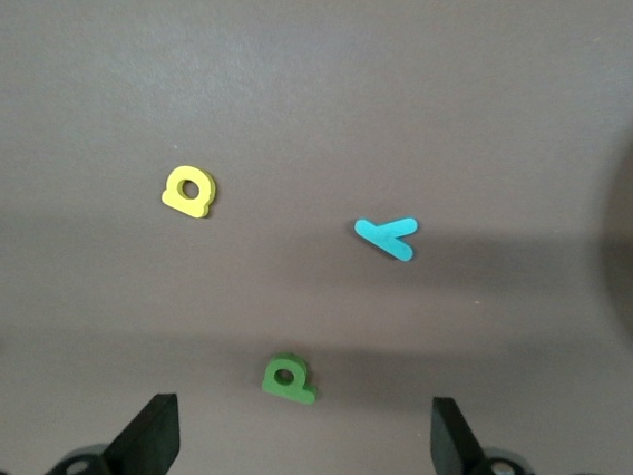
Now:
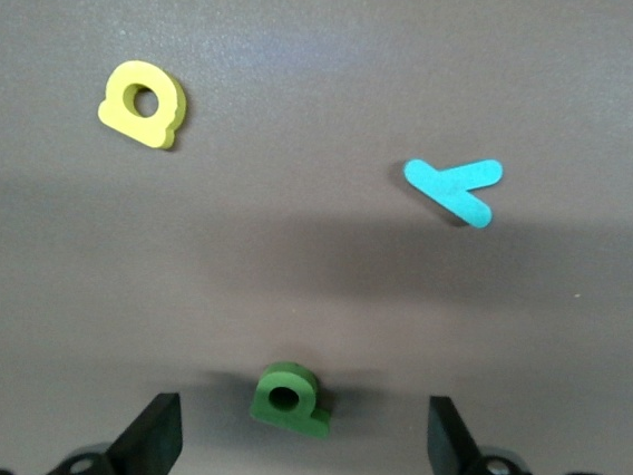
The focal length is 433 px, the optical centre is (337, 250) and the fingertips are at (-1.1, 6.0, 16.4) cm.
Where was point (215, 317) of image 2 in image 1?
[237, 323]
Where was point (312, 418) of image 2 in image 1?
[304, 390]
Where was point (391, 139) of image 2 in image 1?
[347, 206]
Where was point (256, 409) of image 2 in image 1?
[266, 384]
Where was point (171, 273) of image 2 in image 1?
[207, 295]
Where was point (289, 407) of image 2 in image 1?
[288, 382]
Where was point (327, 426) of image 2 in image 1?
[314, 395]
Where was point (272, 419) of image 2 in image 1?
[276, 391]
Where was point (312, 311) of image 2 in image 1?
[301, 318]
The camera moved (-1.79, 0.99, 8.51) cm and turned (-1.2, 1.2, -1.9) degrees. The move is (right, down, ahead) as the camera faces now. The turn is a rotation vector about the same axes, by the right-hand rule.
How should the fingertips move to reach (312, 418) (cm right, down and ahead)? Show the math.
In image 1: (304, 390)
Lens distortion: small
With the camera's turn undone = (304, 390) rotated by (1.2, -1.2, 1.9) degrees = (291, 379)
Shift in y = 379 - 418 = -39 px
Pixels from centre = 379 - 250 = 129 px
Depth = (focal length · move down - pixels from centre · move ahead) / shift = (433 · 0.99 - 129 · 8.51) / (-39) = (428.67 - 1097.79) / (-39) = -669.12 / (-39) = 17.2 cm
Right of the camera = (x - centre x) · depth / focal length = (312 - 337) · 17.2 / 433 = -1.0 cm
Down from the camera = (y - centre y) · depth / focal length = (418 - 250) · 17.2 / 433 = 6.7 cm
From the fingertips = (right, down, depth) - fingertips = (-1.0, 6.7, 17.2) - (-1.1, 6.0, 16.4) = (0.1, 0.7, 0.8) cm
Is that point where the fingertips would close? maybe
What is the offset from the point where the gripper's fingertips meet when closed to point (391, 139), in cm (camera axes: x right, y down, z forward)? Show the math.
In image 1: (347, 206)
Lens distortion: small
With the camera's turn undone = (347, 206) rotated by (1.2, -1.2, 1.9) degrees = (340, 197)
Shift in y = 197 - 139 = 58 px
Pixels from centre = 197 - 250 = -53 px
Depth = (focal length · move down - pixels from centre · move ahead) / shift = (433 · 0.99 - (-53) · 8.51) / 58 = (428.67 - (-451.03)) / 58 = 879.7 / 58 = 15.2 cm
Right of the camera = (x - centre x) · depth / focal length = (391 - 337) · 15.2 / 433 = 1.9 cm
Down from the camera = (y - centre y) · depth / focal length = (139 - 250) · 15.2 / 433 = -3.9 cm
From the fingertips = (right, down, depth) - fingertips = (1.9, -3.9, 15.2) - (-1.1, 6.0, 16.4) = (3.0, -9.9, -1.2) cm
Is that point where the fingertips would close? no
